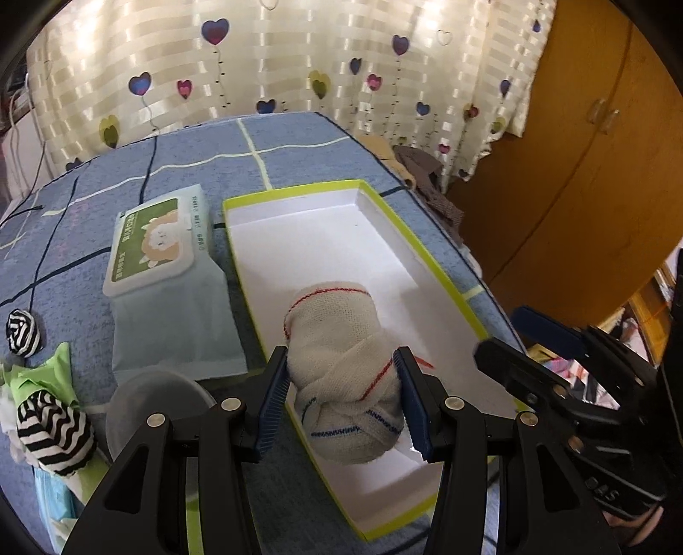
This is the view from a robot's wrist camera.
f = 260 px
Camera-to-spot at (152, 154) range? In cm, please. Return JSON. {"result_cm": 31.0}
What's the depth to the green-rimmed box near (431, 265)? In cm, please. Return JSON. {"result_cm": 22.0}
From this vantage point, how far off is the spot at (494, 252)? In cm, please. Return JSON. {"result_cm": 88.5}
What distance separates the spot at (451, 499) from the camera? In cm, please. Return JSON. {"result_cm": 4.1}
I need to know: is the spot at (160, 104) over 20 cm from the camera? Return JSON. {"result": true}
In this picture, how far from the camera is the spot at (395, 65)? In cm, please. Return JSON. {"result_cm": 51.5}
